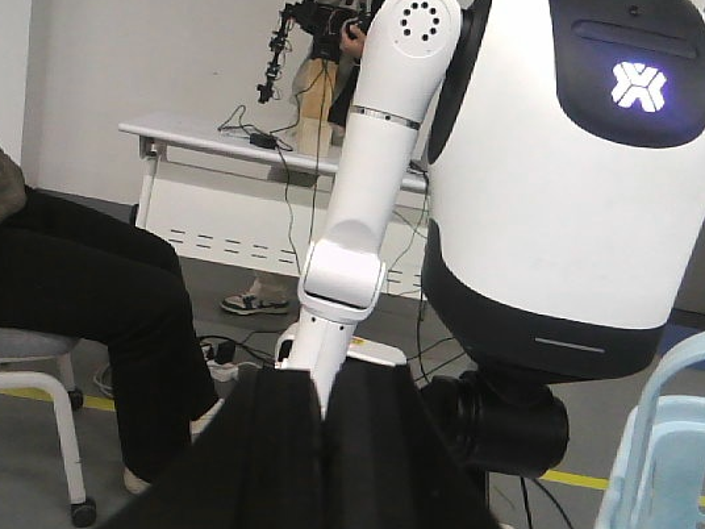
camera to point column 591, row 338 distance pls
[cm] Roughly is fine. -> 70 cm.
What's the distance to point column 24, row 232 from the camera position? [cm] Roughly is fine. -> 124 cm.
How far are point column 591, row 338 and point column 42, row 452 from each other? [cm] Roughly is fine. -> 139 cm.
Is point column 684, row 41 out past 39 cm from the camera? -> Yes.
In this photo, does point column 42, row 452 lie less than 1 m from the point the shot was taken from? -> No.
